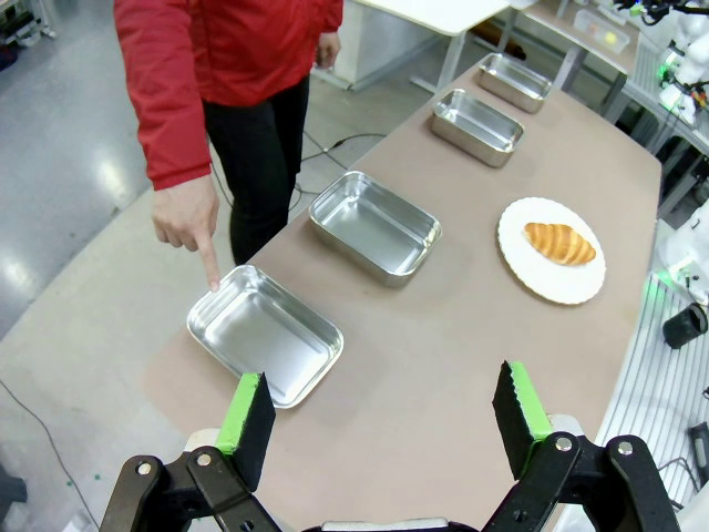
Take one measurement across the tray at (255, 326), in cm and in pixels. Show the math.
Actual size ≈ 12.8 cm
Opposite edges: (234, 371), (294, 296)
Size in pixels = √((294 − 234)² + (371 − 296)²) = 96 px
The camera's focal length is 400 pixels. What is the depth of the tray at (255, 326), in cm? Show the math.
Distance = focal length × actual size / size in pixels = 400 × 12.8 / 96 = 53.3 cm
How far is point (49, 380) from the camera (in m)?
1.257
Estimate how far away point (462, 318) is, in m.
0.590
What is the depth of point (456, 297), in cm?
60.5
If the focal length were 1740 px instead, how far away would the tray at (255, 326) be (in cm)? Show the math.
Distance = focal length × actual size / size in pixels = 1740 × 12.8 / 96 = 232.0 cm
